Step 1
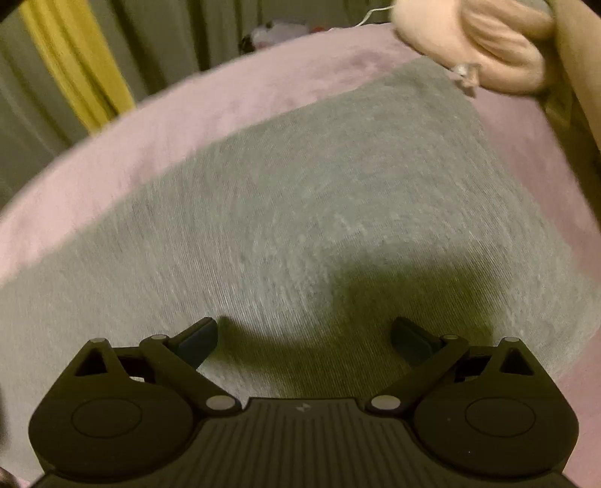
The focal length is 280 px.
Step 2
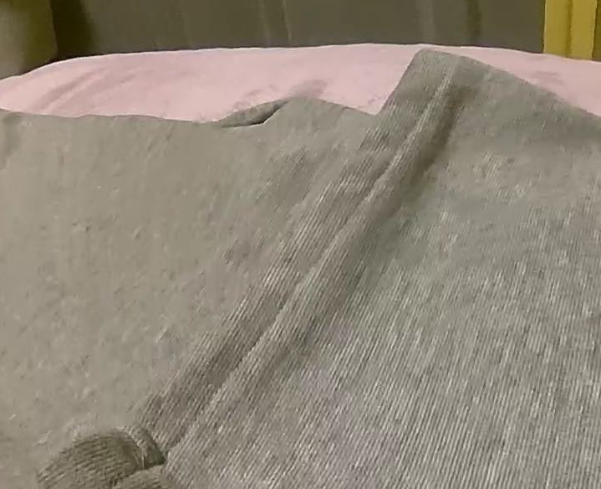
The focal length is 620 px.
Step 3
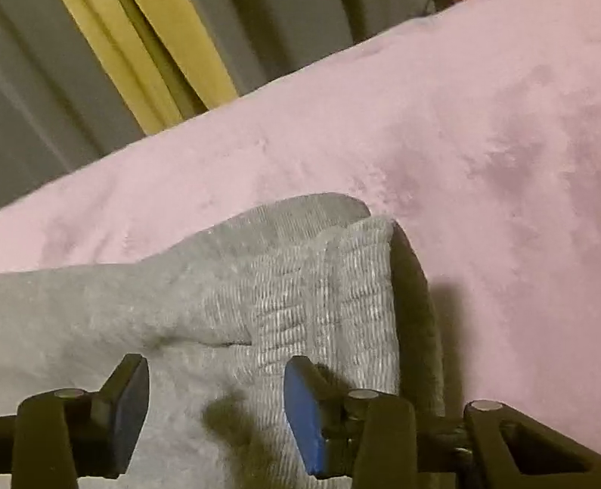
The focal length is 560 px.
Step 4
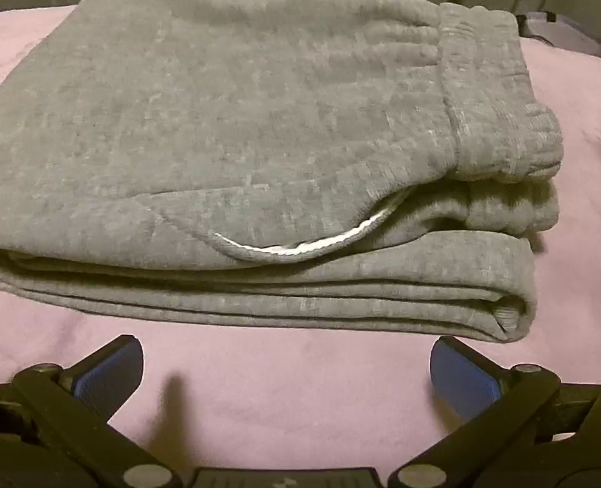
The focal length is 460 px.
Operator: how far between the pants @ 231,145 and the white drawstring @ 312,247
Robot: 7.1 cm
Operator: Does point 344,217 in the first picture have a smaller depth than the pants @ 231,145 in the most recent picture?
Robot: yep
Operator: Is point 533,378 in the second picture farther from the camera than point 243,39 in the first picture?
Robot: nope
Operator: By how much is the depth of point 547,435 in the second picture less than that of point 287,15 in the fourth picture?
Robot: 11.8 cm
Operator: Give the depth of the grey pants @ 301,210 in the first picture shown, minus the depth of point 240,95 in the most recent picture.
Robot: -8.9 cm
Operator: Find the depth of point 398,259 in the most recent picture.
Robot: 18.1 cm
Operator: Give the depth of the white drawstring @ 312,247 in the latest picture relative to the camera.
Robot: 17.7 cm
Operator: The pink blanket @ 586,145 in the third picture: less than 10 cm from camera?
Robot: nope
